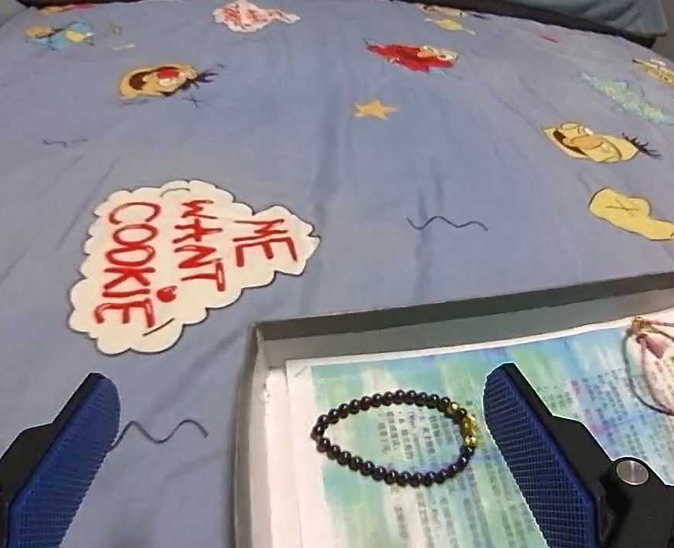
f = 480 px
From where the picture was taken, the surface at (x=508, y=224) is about 33.5 cm away.
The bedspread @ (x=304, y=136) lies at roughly 41.3 cm from the camera.
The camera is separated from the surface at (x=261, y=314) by 25.8 cm.
